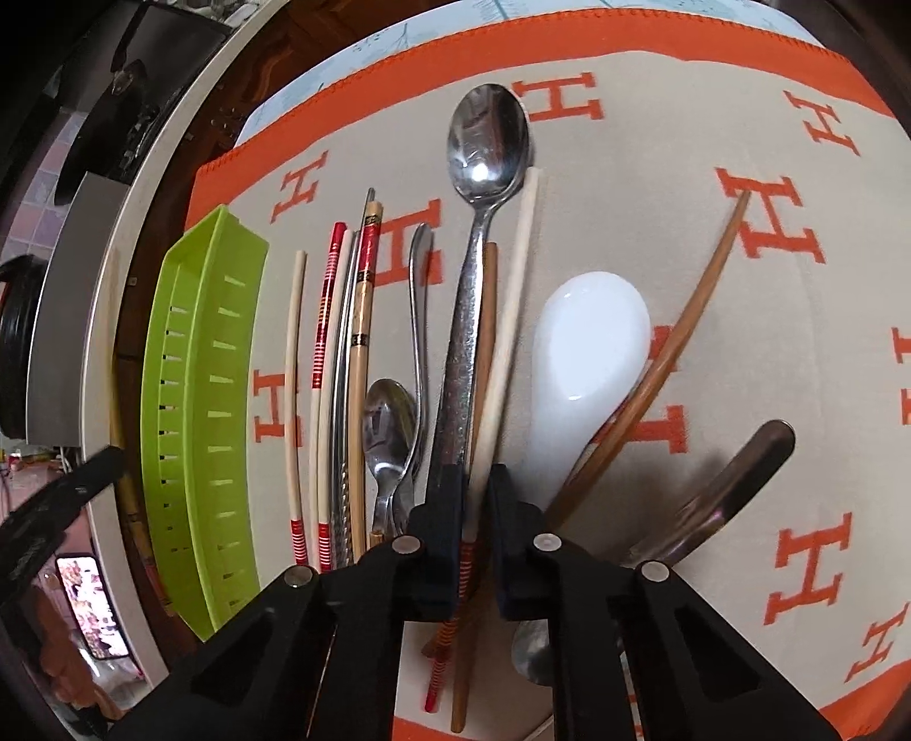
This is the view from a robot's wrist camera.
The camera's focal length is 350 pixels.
Suppose you tipped the photo onto its side so its top edge faced right. Which of the large metal spoon @ column 488, row 145 or the white ceramic spoon @ column 593, row 336 would sit nearer the left edge?
=> the white ceramic spoon
If you kept only the pixel columns with index below width / 2, would the white ceramic spoon @ column 593, row 336 still be visible?
=> no
To pass between the white ceramic spoon @ column 593, row 336 and the small metal spoon @ column 387, row 423 without going around either, which side of the small metal spoon @ column 387, row 423 should the fingers skim past, left or right?
=> right
